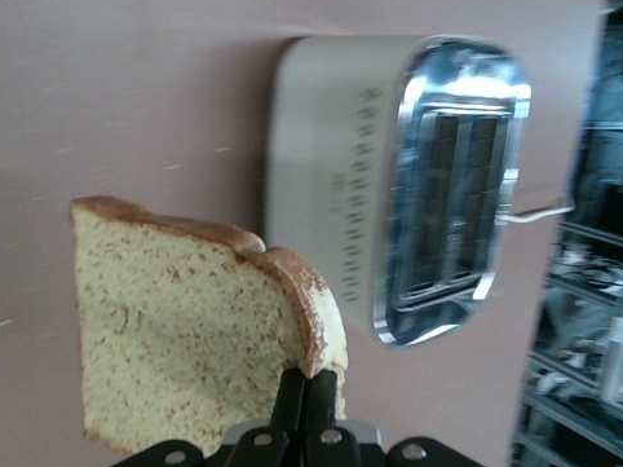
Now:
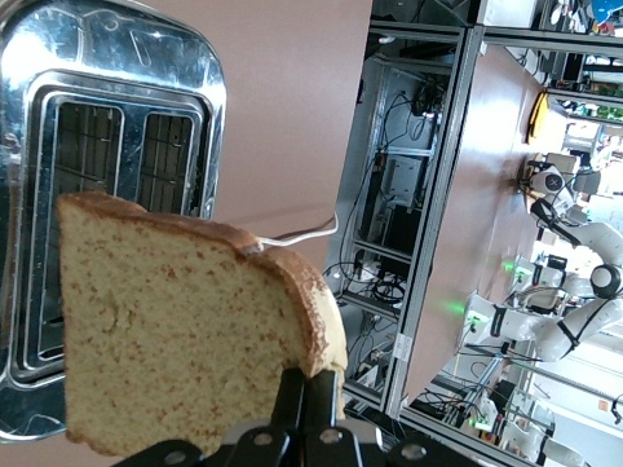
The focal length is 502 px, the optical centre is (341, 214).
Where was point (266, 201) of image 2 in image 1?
hidden
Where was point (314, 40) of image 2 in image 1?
[552, 31]
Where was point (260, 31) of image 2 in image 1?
[507, 31]
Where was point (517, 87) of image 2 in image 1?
out of view
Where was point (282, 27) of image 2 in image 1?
[525, 24]
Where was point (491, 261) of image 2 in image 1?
out of view
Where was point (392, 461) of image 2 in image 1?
on the gripper
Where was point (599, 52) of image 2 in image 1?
out of view
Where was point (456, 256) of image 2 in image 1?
out of view
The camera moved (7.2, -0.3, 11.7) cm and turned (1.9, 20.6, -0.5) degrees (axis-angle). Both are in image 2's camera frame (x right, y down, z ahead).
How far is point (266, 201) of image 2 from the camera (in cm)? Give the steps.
Match in image 1: hidden, so can't triangulate
Depth by eye: about 69.6 cm
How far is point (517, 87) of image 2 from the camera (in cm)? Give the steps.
Match in image 1: out of view, so can't triangulate
Depth by eye: about 180.9 cm
